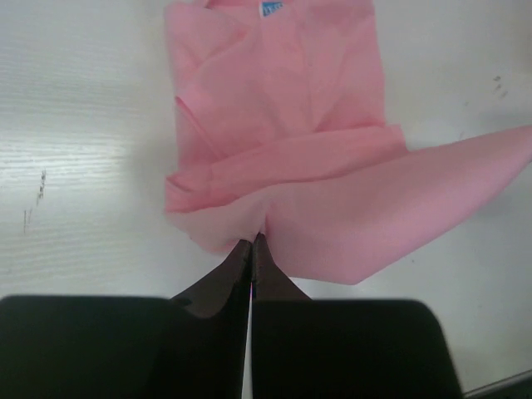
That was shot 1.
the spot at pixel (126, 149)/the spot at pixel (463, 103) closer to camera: spot at pixel (126, 149)
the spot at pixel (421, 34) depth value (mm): 349
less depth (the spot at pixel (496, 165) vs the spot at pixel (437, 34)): spot at pixel (496, 165)
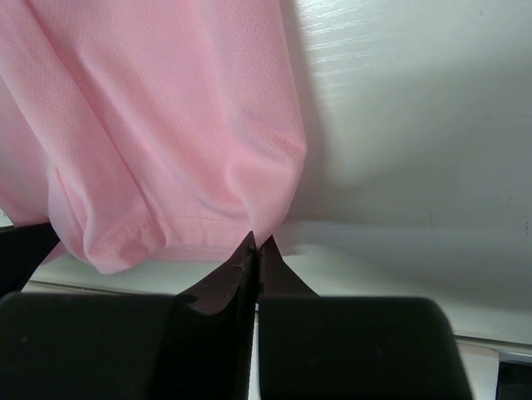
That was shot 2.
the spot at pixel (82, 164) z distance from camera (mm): 155
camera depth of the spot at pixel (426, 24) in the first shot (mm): 350
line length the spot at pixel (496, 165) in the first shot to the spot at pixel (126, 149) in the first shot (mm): 261
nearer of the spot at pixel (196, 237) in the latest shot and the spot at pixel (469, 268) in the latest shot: spot at pixel (469, 268) in the latest shot
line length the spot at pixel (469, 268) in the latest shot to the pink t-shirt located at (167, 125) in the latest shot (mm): 144
